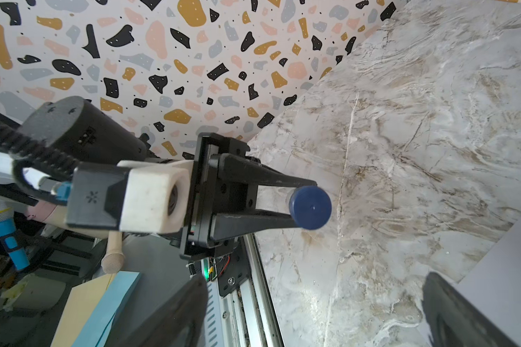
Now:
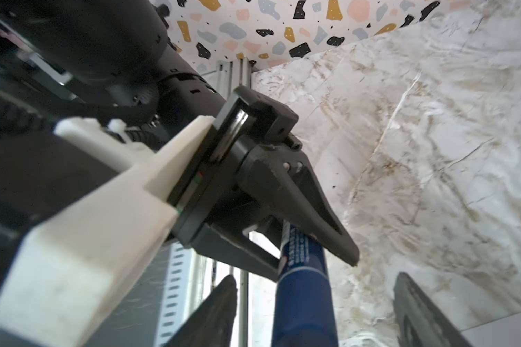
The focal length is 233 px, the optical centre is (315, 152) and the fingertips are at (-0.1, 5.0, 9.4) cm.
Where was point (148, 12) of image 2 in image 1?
[131, 138]
